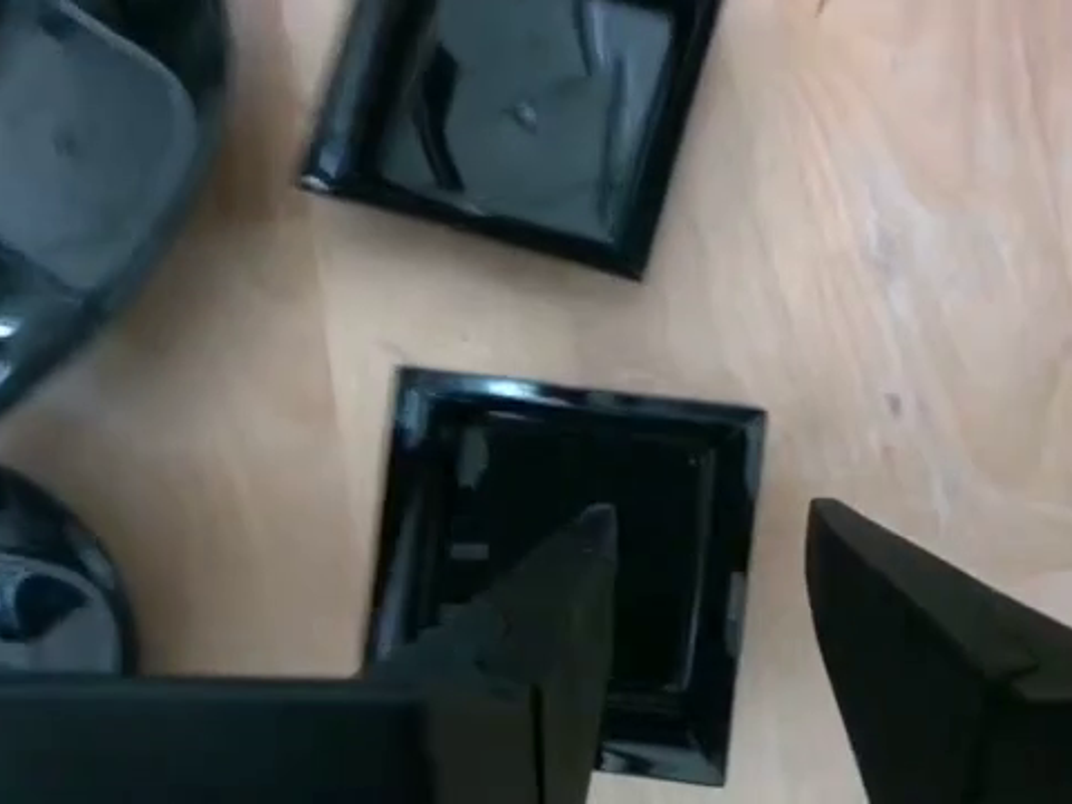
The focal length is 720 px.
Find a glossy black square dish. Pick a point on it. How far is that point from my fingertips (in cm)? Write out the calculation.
Where the fingertips would meet: pixel (704, 527), depth: about 10.9 cm
Glossy black square dish: pixel (501, 126), depth: about 13.1 cm
Forward = object depth - fingertip depth = 13.1 - 10.9 = 2.2 cm
Right of the fingertips: about -3.5 cm
Down from the fingertips: about -6.9 cm
Distance = sqrt(forward^2 + right^2 + down^2) = sqrt(2.2^2 + (-3.5)^2 + (-6.9)^2) = 8.0 cm
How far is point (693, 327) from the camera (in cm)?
13.6
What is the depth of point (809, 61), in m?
0.138
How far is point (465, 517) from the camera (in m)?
0.131
